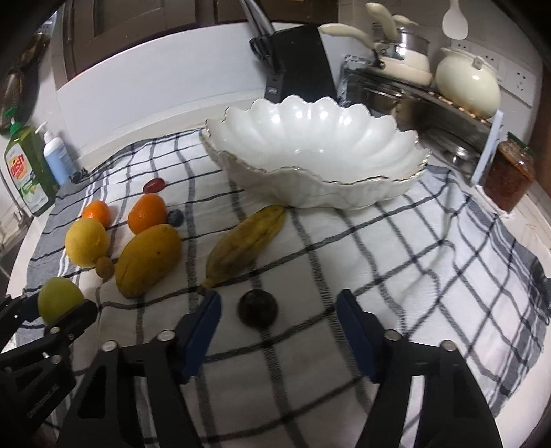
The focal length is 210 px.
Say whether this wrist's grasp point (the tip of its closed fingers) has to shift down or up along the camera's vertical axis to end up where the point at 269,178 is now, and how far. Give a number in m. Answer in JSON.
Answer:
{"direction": "up", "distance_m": 0.082}

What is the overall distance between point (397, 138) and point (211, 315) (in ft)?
1.064

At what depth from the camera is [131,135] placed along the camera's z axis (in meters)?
0.370

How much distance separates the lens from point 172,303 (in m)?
0.155

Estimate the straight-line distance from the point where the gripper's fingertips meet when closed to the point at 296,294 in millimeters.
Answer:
36

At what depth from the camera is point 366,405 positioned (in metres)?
0.101

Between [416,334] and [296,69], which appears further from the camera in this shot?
[296,69]

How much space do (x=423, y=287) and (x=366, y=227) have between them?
87 mm

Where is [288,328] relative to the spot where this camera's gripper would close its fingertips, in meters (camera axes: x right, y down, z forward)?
(0.006, 0.030, 0.015)

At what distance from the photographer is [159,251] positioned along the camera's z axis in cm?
15.5

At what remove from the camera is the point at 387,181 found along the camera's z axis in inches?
5.67

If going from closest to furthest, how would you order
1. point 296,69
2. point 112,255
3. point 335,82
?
point 112,255 → point 296,69 → point 335,82

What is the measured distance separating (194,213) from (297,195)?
0.122 m

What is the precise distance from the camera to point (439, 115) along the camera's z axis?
355 mm

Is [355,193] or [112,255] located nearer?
[355,193]

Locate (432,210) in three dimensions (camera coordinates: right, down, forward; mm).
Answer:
(203, -35, 226)

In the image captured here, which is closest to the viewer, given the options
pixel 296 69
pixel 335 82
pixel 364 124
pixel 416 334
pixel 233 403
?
pixel 233 403

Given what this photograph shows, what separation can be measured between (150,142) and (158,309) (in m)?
0.377

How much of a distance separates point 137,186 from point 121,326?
0.224 m

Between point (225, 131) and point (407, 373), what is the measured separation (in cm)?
31.5

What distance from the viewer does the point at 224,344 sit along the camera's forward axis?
136 millimetres

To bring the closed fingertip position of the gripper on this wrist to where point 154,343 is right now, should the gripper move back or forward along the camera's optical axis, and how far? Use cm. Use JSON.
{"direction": "back", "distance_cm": 6.4}

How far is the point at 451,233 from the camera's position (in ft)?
0.600

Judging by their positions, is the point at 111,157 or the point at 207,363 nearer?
the point at 207,363

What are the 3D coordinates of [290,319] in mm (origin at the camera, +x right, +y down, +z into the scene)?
(9, 61, 148)

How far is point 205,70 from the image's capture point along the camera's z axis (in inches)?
13.91

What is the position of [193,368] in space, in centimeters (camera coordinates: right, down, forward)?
(-3.3, 5.1, 6.7)
